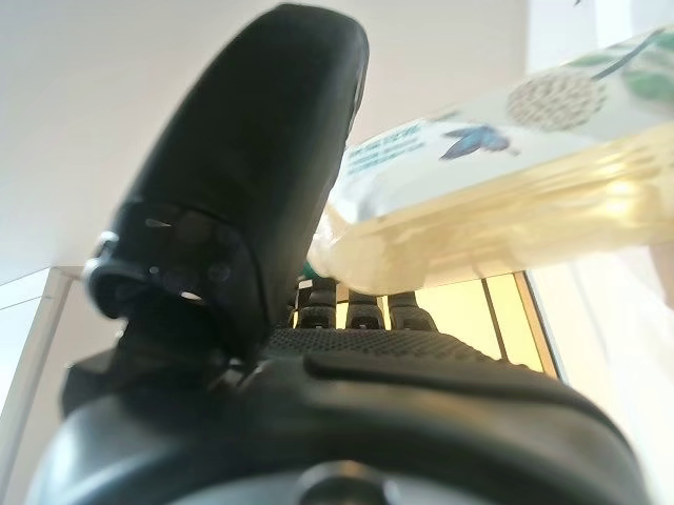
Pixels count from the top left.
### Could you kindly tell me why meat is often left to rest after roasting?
Resting lets the juices redistribute, so less is lost when the meat is cut.

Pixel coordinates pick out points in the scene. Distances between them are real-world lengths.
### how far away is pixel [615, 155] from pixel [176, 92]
approx. 29.7 centimetres

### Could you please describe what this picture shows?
A black robotic hand, seen from its wrist, is next to a clear bottle of pale yellow liquid with a label showing a blue butterfly and plants, in a bright space with pale surfaces.

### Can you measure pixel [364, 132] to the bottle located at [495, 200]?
approx. 23.9 centimetres

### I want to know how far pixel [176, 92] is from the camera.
approx. 27.6 centimetres

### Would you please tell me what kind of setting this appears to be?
A bright, sunlit indoor space

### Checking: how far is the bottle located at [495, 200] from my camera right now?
approx. 10.0 centimetres

